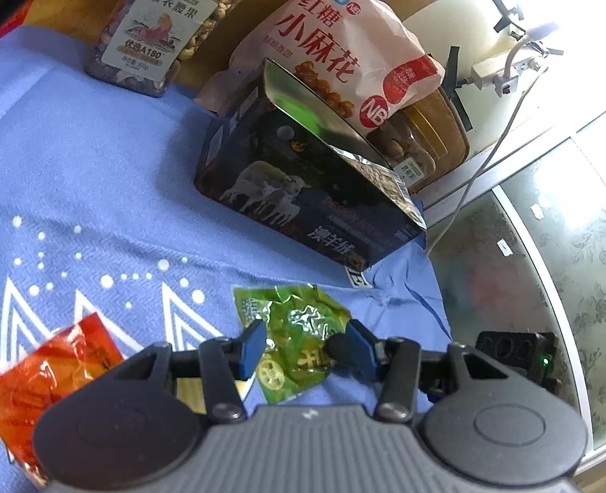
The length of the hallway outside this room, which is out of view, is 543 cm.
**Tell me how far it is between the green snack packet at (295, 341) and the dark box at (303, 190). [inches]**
4.2 inches

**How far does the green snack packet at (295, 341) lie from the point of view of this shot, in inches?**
6.7 inches

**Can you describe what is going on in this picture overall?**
A black gripper is reaching over a table covered with a patterned cloth, with a shiny snack packet near its fingers. Behind it are a dark box with pictures of sheep, a large bag of snacks and some plastic jars. A wall and glass panels are visible off to the right.

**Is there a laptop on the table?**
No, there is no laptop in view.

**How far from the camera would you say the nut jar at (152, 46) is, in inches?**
5.9 inches

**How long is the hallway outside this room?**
The hallway is 543 cm long.

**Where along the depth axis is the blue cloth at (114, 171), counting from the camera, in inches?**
5.2 inches

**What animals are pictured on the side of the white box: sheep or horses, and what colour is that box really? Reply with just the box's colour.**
Black

